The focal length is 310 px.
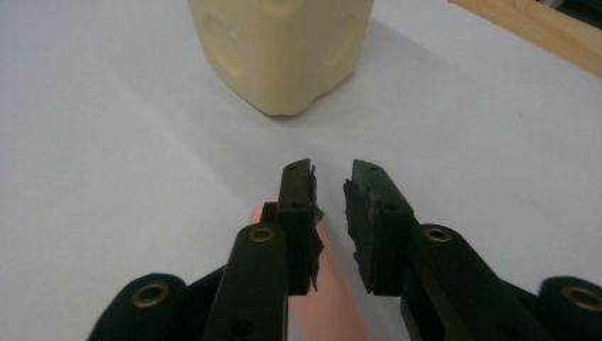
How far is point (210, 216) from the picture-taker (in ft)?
0.52

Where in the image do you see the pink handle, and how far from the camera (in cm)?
(330, 304), 13.6 cm

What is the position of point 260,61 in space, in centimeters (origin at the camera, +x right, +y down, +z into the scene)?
(-1.9, -5.1, 14.6)

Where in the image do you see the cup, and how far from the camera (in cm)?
(280, 49), 13.8 cm

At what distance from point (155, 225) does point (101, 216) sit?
2.9cm

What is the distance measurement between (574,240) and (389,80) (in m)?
0.14

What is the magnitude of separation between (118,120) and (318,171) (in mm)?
124

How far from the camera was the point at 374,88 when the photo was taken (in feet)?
0.67

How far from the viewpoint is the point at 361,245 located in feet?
0.29

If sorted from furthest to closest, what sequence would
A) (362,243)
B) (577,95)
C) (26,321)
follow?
1. (577,95)
2. (26,321)
3. (362,243)

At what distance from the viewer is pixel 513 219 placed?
0.535 ft

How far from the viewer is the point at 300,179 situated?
95 mm

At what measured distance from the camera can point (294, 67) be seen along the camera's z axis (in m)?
0.15

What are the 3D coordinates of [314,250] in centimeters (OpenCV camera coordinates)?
(0.4, 2.3, 8.7)

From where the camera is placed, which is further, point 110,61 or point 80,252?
point 110,61

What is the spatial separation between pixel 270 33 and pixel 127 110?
0.369ft

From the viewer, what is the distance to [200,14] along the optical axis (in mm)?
157

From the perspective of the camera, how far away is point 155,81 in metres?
0.20

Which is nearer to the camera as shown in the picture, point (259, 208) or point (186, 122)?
point (259, 208)
